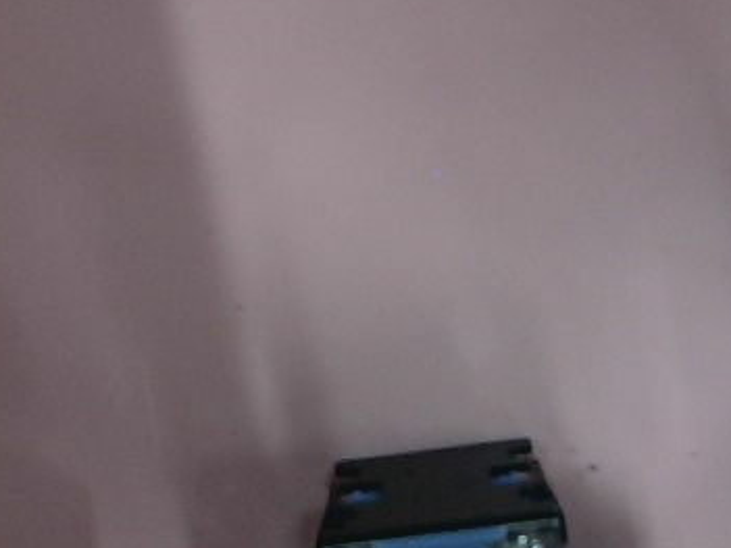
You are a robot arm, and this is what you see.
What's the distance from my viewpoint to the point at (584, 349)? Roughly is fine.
15 cm.
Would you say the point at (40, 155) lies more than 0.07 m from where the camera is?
Yes.
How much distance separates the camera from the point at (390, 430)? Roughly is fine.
16 cm.
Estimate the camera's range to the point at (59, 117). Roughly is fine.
15 cm.
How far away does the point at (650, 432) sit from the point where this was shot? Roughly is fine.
15 cm.
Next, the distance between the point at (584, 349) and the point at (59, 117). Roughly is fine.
9 cm.
